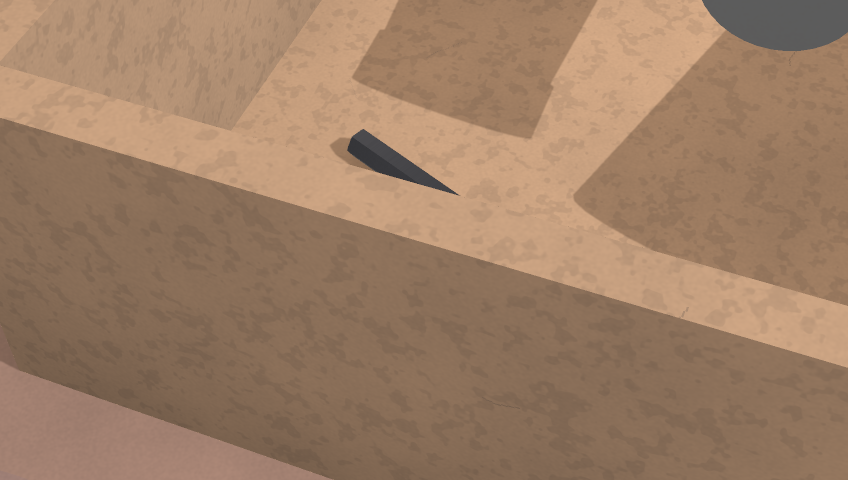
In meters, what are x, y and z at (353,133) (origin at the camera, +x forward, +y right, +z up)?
(0.304, -0.016, 0.024)

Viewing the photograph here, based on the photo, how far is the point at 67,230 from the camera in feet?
0.725

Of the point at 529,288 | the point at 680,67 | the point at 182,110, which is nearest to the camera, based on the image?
the point at 529,288

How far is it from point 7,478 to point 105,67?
7.8 cm

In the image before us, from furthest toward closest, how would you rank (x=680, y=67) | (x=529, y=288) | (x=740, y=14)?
(x=680, y=67)
(x=740, y=14)
(x=529, y=288)

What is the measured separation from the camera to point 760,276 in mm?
276

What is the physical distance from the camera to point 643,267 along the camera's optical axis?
0.605 feet

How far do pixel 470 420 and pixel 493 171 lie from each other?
0.299 feet

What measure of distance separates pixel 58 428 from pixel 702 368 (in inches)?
5.16

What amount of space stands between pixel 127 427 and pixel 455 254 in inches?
3.89

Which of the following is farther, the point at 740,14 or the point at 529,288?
the point at 740,14

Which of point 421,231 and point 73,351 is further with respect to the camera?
point 73,351

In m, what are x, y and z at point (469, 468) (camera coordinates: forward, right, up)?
(0.228, 0.008, -0.039)

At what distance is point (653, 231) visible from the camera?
284 mm

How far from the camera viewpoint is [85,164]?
8.08 inches

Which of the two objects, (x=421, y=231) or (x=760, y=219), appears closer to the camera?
(x=421, y=231)

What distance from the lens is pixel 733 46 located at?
0.322 metres

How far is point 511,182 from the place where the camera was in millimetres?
294

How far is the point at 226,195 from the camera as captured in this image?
19.7cm

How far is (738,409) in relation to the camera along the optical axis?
18.8 centimetres

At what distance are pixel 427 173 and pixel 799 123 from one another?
87 millimetres

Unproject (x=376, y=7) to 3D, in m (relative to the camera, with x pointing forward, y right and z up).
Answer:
(0.333, -0.012, 0.057)
